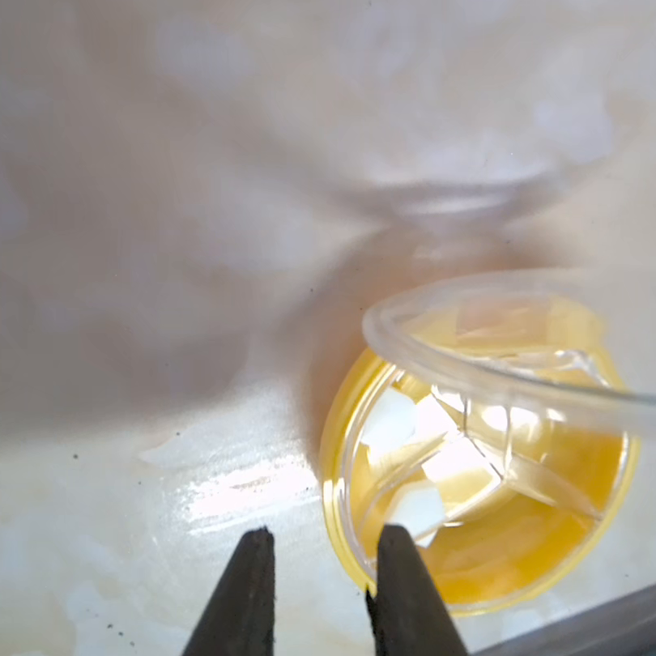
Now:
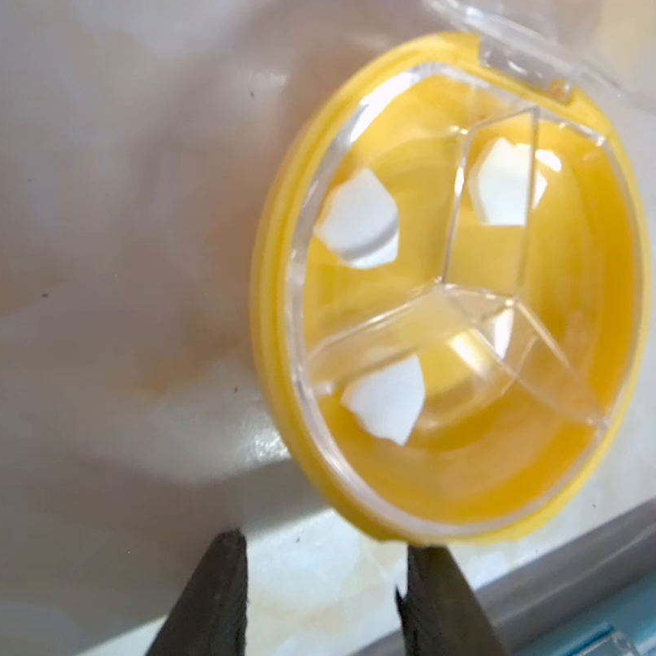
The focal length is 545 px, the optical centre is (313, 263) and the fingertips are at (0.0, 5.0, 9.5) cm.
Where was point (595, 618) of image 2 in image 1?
out of view
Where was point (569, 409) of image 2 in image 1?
[569, 506]
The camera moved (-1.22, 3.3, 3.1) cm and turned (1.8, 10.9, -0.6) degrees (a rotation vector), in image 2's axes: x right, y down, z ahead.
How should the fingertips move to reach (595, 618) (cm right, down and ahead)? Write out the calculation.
In image 1: out of view, so can't triangulate
Estimated depth: about 13.3 cm
Right of the camera: about 6.9 cm
Down from the camera: about 8.1 cm
Offset = (right, down, depth) - fingertips = (6.9, 8.1, 13.3) - (0.0, 5.0, 9.5) = (6.9, 3.1, 3.8) cm
Is that point where the fingertips would close? no
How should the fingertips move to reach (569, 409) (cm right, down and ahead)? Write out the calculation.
In image 1: (569, 506)
Lens distortion: small
Without the rotation = (569, 506) rotated by (-1.8, -10.9, 0.6) degrees = (452, 512)
Shift in x = 452 - 569 = -117 px
Pixels from centre = 452 - 313 = 139 px
Depth = (focal length * move right - pixels from centre * move ahead) / shift = (545 * (-1.22) - 139 * 3.1) / (-117) = (-664.9 - 430.9) / (-117) = -1095.8 / (-117) = 9.4 cm
Right of the camera = (x - centre x) * depth / focal length = (569 - 313) * 9.4 / 545 = 4.4 cm
Down from the camera = (y - centre y) * depth / focal length = (409 - 263) * 9.4 / 545 = 2.5 cm
Offset = (right, down, depth) - fingertips = (4.4, 2.5, 9.4) - (0.0, 5.0, 9.5) = (4.4, -2.5, -0.1) cm
Is that point where the fingertips would close? no
